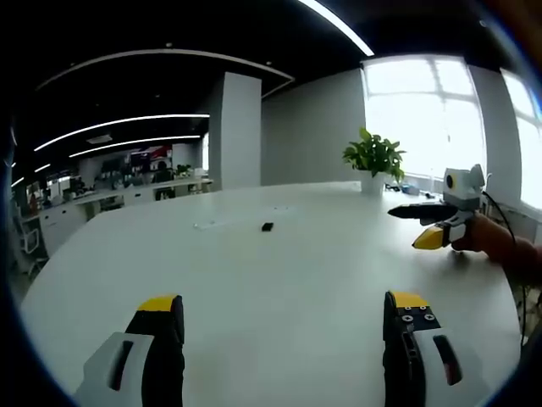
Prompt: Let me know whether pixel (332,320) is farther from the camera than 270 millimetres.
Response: no

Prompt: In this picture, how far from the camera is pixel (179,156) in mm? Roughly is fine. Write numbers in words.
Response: five thousand nine millimetres

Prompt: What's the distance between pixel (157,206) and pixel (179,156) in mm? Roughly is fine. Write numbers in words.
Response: five thousand five hundred eight millimetres

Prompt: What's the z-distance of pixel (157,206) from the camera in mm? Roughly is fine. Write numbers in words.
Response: six hundred seventeen millimetres

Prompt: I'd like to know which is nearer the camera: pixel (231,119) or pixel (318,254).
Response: pixel (318,254)

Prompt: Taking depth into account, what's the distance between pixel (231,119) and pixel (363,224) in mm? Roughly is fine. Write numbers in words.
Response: two thousand five hundred three millimetres

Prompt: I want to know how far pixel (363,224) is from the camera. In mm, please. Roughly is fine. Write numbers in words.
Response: three hundred ninety-six millimetres

